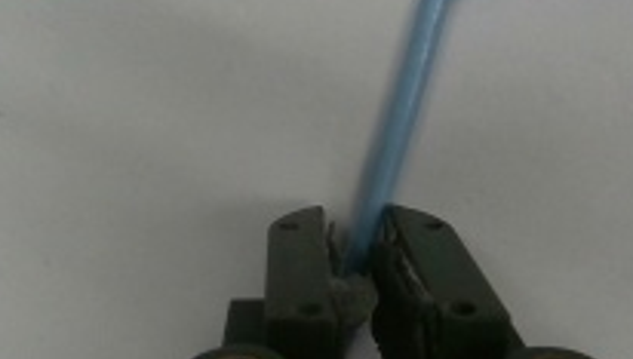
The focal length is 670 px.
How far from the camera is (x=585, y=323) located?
102mm

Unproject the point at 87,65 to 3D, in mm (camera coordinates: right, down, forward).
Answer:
(-35, -17, 103)

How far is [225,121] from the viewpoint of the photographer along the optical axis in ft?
0.34

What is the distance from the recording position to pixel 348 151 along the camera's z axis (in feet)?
0.33

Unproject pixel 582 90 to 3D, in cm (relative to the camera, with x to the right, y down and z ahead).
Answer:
(3.8, -1.3, 9.7)

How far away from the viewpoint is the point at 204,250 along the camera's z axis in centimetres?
10.5

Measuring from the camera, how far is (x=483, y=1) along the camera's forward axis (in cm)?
9.7

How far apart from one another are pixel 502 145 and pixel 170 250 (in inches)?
2.11

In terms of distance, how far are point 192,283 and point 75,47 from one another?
0.04m

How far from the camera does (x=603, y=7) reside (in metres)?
0.10

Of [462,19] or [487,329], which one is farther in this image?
[462,19]

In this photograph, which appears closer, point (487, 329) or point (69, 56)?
point (487, 329)

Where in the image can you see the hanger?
(397,148)

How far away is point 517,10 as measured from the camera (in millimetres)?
96

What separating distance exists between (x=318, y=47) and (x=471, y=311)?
0.05 metres

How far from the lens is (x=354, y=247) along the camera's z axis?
0.10 m
